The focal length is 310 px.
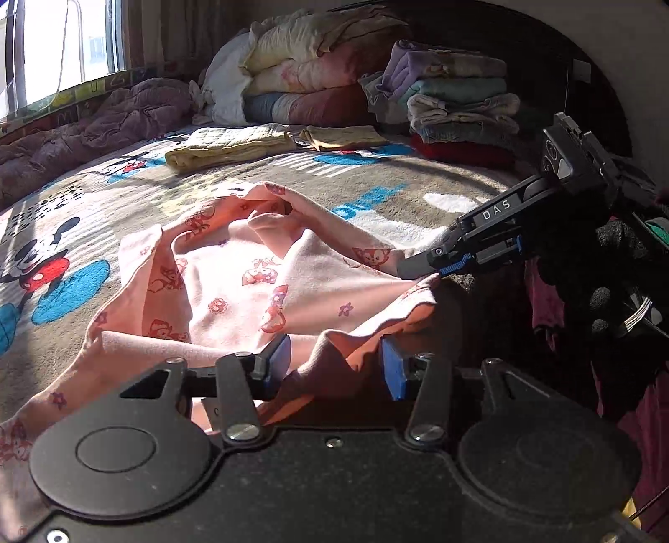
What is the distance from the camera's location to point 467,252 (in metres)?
0.201

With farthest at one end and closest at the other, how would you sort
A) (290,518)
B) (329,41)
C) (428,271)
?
(329,41) > (428,271) > (290,518)

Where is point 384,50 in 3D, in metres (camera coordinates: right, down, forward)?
(0.144, -0.652, 0.757)

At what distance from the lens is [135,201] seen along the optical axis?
0.433m

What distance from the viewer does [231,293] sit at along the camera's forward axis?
0.232 m

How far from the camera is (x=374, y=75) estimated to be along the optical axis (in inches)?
26.28

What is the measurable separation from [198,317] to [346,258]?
0.118m

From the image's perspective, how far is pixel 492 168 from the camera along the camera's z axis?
513 millimetres

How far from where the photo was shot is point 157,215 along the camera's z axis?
37.8 centimetres

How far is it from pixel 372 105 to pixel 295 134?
0.209 metres

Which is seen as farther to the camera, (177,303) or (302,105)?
(302,105)

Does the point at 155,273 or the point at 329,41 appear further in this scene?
the point at 329,41

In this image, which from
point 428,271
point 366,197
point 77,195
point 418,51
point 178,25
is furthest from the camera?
point 178,25

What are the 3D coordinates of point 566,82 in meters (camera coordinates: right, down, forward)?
(0.796, -0.646, 0.706)

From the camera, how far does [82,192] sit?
55.5cm

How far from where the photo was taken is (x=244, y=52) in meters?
0.871

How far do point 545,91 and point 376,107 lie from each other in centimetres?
68.2

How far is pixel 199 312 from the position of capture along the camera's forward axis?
0.216 metres

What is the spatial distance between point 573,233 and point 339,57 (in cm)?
80.1

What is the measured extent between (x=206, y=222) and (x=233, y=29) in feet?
6.273

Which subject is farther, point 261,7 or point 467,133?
point 261,7

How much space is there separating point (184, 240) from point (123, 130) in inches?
51.74

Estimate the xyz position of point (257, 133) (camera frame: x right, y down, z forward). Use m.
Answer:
(-0.167, -0.287, 0.604)
